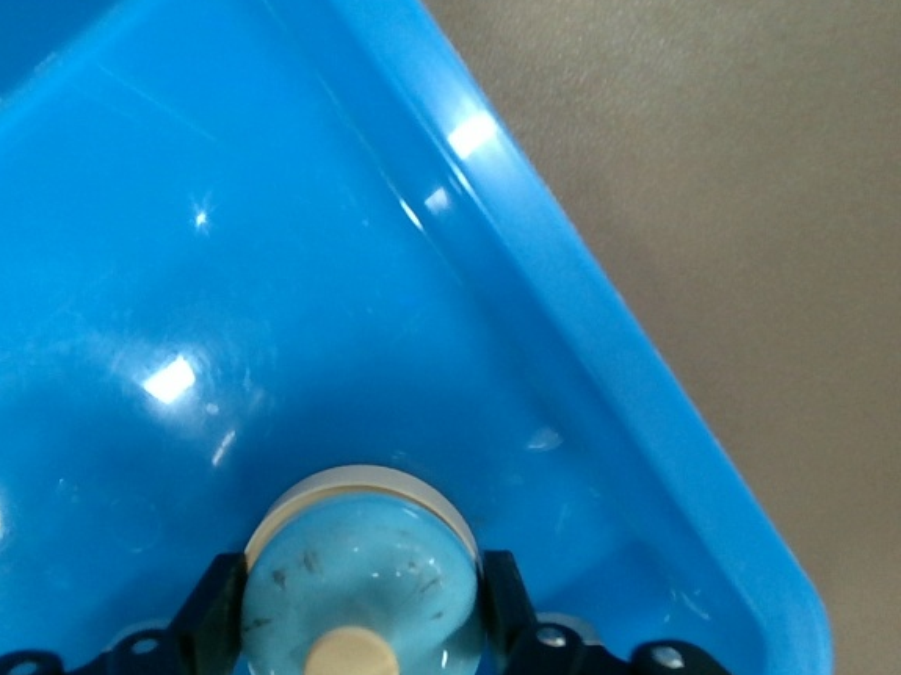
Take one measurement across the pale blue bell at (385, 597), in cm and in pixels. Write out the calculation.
Physical span ≈ 5.2 cm
Opposite edges: (243, 597), (478, 597)
Span in pixels = 478 − 243 = 235 px
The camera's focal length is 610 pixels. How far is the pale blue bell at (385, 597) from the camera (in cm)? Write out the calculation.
Distance = focal length × physical span / span in pixels = 610 × 5.2 / 235 = 13.5 cm
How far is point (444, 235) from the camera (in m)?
0.155
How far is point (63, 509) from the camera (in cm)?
17.0
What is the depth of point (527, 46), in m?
0.152
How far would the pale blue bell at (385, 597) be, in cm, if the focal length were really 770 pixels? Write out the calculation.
Distance = focal length × physical span / span in pixels = 770 × 5.2 / 235 = 17.0 cm
